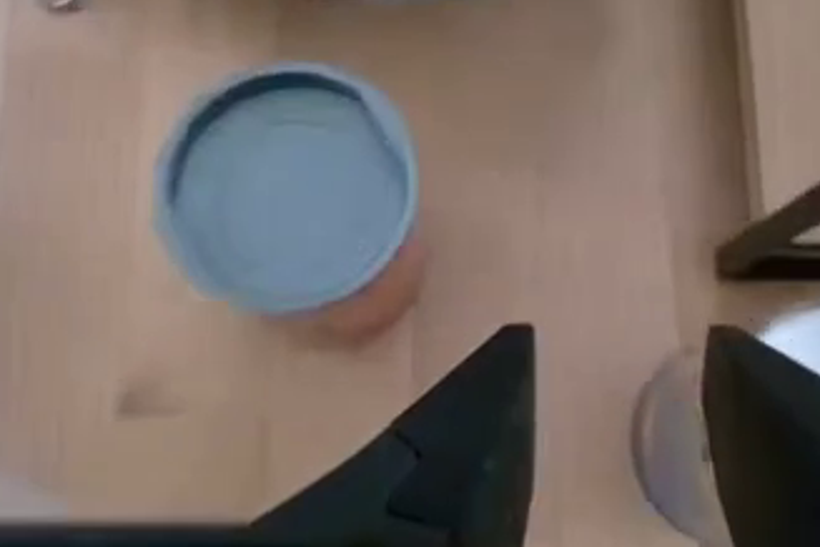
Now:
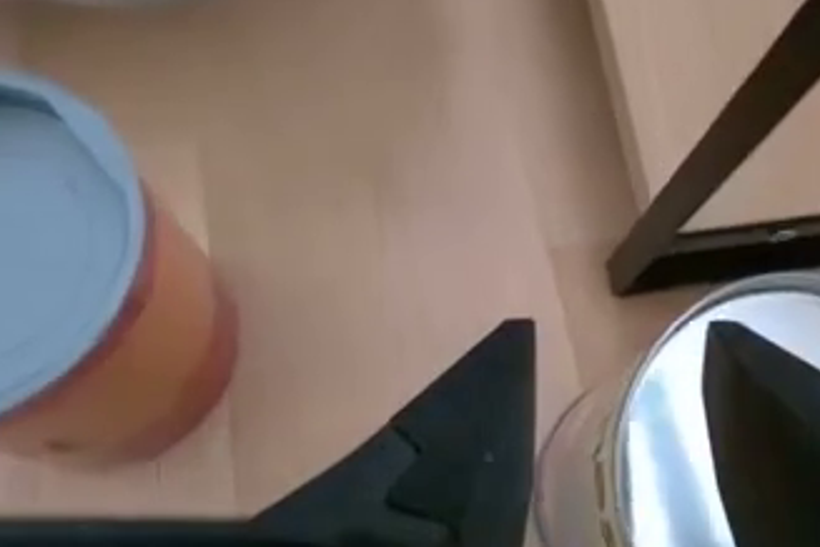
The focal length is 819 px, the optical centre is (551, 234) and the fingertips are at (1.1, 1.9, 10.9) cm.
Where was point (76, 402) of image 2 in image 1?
[348, 308]
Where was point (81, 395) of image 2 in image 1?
[353, 304]
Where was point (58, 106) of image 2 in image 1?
[364, 96]
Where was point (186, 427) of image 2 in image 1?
[383, 328]
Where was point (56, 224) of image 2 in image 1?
[354, 185]
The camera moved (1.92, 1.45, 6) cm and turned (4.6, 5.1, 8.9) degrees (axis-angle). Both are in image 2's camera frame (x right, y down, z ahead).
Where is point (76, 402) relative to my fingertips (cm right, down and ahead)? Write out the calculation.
In image 1: (348, 308)
Lens distortion: small
With the camera's turn undone = (348, 308) rotated by (-4.6, -5.1, -8.9) degrees = (286, 415)
Shift in x = 286 - 76 = 210 px
Pixels from centre = 286 - 551 = -265 px
Depth = (focal length × move right - pixels from centre × move ahead) / shift = (819 × 1.92 - (-265) × 6) / 210 = (1572.48 - (-1590)) / 210 = 3162.48 / 210 = 15.1 cm
Right of the camera = (x - centre x) × depth / focal length = (76 - 551) × 15.1 / 819 = -8.8 cm
Down from the camera = (y - centre y) × depth / focal length = (402 - 234) × 15.1 / 819 = 3.1 cm
From the fingertips = (right, down, depth) - fingertips = (-8.8, 3.1, 15.1) - (1.1, 1.9, 10.9) = (-9.9, 1.2, 4.2) cm
Between the fingers? no
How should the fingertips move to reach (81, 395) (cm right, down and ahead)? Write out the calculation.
In image 1: (353, 304)
Lens distortion: small
With the camera's turn undone = (353, 304) rotated by (-4.6, -5.1, -8.9) degrees = (290, 410)
Shift in x = 290 - 81 = 209 px
Pixels from centre = 290 - 551 = -261 px
Depth = (focal length × move right - pixels from centre × move ahead) / shift = (819 × 1.92 - (-261) × 6) / 209 = (1572.48 - (-1566)) / 209 = 3138.48 / 209 = 15.0 cm
Right of the camera = (x - centre x) × depth / focal length = (81 - 551) × 15.0 / 819 = -8.6 cm
Down from the camera = (y - centre y) × depth / focal length = (395 - 234) × 15.0 / 819 = 2.9 cm
From the fingertips = (right, down, depth) - fingertips = (-8.6, 2.9, 15.0) - (1.1, 1.9, 10.9) = (-9.7, 1.0, 4.1) cm
Between the fingers? no
